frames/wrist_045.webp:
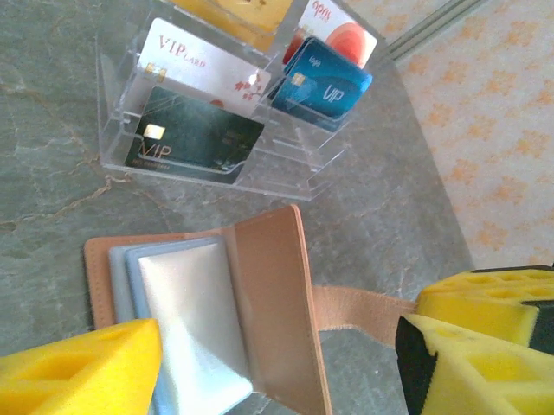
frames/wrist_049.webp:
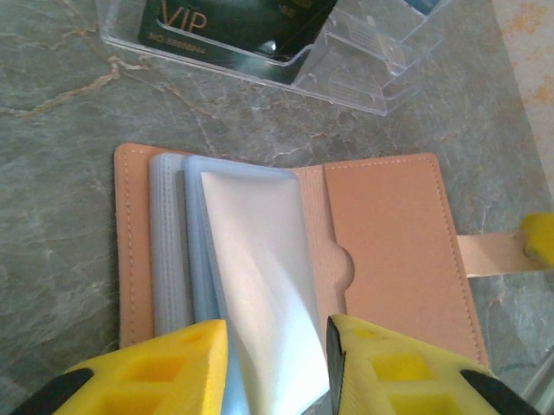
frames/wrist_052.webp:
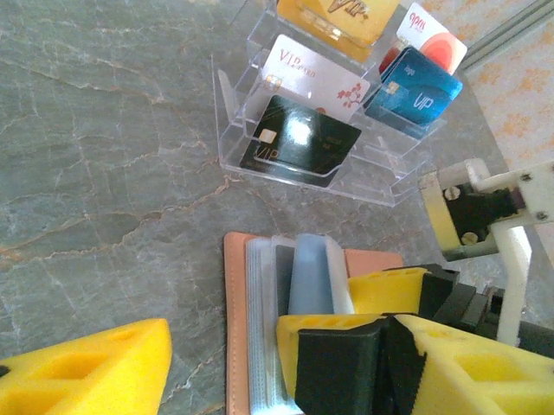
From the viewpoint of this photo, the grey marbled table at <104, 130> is 7.3 inches away.
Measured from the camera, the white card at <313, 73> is 8.8 inches away.
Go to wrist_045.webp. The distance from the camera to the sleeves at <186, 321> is 7.1 inches.
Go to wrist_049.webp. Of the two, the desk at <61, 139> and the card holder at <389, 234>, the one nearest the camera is the desk.
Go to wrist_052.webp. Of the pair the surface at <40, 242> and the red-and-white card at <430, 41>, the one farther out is the red-and-white card at <430, 41>.
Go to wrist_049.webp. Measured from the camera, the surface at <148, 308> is 4.6 inches away.
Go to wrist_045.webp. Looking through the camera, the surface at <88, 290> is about 6.8 inches away.
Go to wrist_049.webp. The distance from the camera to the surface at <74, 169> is 4.5 inches.
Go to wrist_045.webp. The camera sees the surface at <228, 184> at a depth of 10.4 inches.
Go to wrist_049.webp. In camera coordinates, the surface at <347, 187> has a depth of 6.8 inches.
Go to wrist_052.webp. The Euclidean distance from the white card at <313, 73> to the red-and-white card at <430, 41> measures 4.9 inches.
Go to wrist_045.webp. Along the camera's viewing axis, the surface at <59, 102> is 7.8 inches out.
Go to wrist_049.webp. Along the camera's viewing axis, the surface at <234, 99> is 6.5 inches out.
